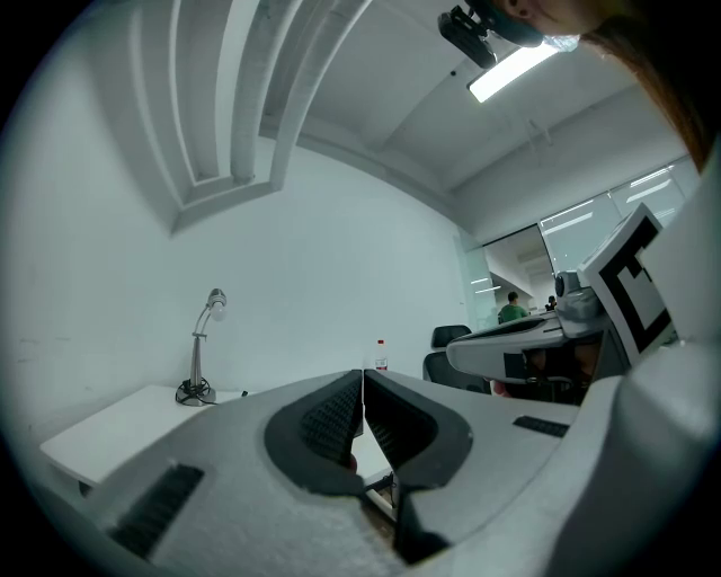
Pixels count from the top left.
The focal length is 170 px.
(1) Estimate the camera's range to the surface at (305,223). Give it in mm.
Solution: About 980 mm.
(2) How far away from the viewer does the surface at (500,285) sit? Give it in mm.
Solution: 3529 mm from the camera.
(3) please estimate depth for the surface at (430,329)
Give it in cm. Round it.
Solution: The camera is 131 cm from the surface at (430,329).
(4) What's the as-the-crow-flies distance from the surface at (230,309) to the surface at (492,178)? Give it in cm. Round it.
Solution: Around 375 cm.
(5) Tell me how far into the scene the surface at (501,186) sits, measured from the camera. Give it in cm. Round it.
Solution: Around 207 cm.
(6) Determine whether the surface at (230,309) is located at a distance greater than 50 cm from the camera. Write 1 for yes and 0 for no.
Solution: 1
